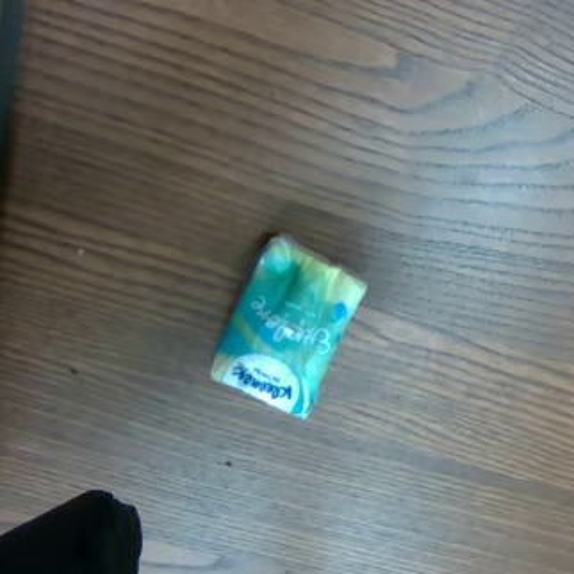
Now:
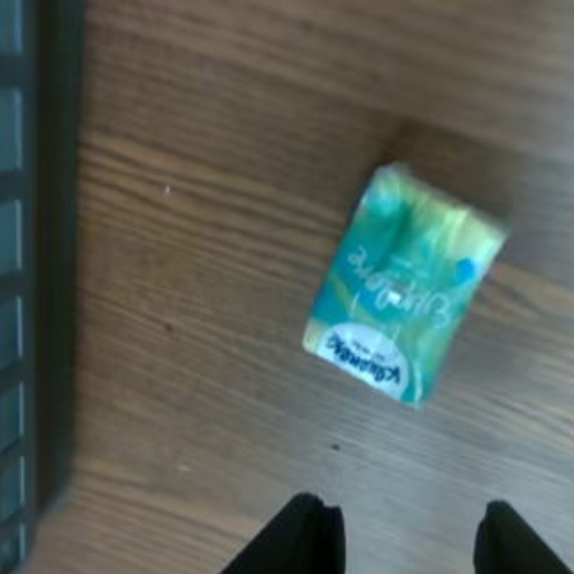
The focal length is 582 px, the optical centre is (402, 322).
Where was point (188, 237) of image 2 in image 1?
[97, 291]
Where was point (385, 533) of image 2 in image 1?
[272, 534]
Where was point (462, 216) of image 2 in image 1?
[337, 272]
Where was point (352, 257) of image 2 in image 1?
[254, 304]
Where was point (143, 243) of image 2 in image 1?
[52, 297]
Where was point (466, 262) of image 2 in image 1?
[340, 305]
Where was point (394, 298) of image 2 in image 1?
[288, 333]
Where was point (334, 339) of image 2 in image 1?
[238, 368]
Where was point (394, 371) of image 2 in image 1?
[287, 389]
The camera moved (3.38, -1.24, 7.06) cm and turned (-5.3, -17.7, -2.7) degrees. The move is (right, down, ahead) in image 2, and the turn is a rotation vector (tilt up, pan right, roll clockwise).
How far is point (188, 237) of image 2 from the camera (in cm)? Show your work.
Same point in image 1: (97, 291)
Lens distortion: small
Corrected for the turn = (97, 291) rotated by (5.3, 17.7, 2.7) degrees = (301, 233)
Disparity in x = 301 - 188 = 113 px
Pixels from centre = 301 - 402 = -101 px
Depth = (focal length * move right - pixels from centre * move ahead) / disparity = (582 * 3.38 - (-101) * 7.06) / 113 = (1967.16 - (-713.06)) / 113 = 2680.22 / 113 = 23.7 cm
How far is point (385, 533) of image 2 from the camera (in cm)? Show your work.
Same point in image 1: (272, 534)
Lens distortion: small
Corrected for the turn = (272, 534) rotated by (5.3, 17.7, 2.7) degrees = (447, 469)
Disparity in y = 469 - 533 = -64 px
Pixels from centre = 469 - 322 = 147 px
Depth = (focal length * move down - pixels from centre * move ahead) / disparity = (582 * (-1.24) - 147 * 7.06) / (-64) = (-721.68 - 1037.82) / (-64) = -1759.5 / (-64) = 27.5 cm
